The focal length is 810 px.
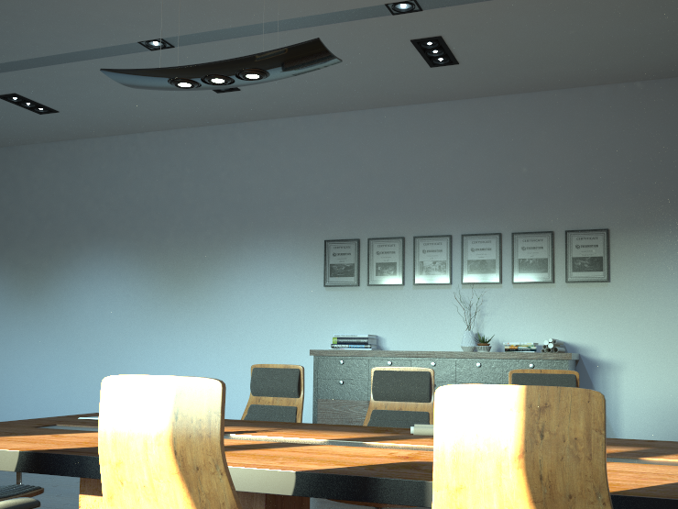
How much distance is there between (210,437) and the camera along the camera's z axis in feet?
7.05

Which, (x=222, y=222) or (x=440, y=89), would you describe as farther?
(x=222, y=222)

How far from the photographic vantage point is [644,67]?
7.16 metres

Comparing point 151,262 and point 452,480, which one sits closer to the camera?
point 452,480

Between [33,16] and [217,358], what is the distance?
13.1 feet

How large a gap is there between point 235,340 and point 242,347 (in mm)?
105

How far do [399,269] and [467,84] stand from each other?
1.88 metres

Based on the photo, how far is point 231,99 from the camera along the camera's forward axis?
817cm

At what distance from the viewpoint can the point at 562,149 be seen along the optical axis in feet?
25.2

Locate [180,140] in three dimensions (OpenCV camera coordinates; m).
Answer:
(-1.79, -1.28, 9.22)

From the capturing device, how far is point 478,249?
7.83m

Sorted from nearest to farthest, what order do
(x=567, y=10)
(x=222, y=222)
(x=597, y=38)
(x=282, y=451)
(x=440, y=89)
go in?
1. (x=282, y=451)
2. (x=567, y=10)
3. (x=597, y=38)
4. (x=440, y=89)
5. (x=222, y=222)

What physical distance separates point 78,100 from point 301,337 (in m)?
3.31

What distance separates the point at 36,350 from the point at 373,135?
4785 millimetres

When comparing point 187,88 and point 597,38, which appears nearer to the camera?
point 187,88

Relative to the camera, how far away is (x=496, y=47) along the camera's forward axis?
265 inches

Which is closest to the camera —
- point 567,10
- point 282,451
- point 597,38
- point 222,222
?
point 282,451

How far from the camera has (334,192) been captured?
8.47 meters

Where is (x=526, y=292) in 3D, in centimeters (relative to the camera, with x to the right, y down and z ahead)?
(176, 35, 764)

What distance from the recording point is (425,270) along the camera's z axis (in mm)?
7992

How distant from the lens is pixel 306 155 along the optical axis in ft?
28.3

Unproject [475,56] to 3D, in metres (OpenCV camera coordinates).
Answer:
(1.15, -1.67, 6.94)

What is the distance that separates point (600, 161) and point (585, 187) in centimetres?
27
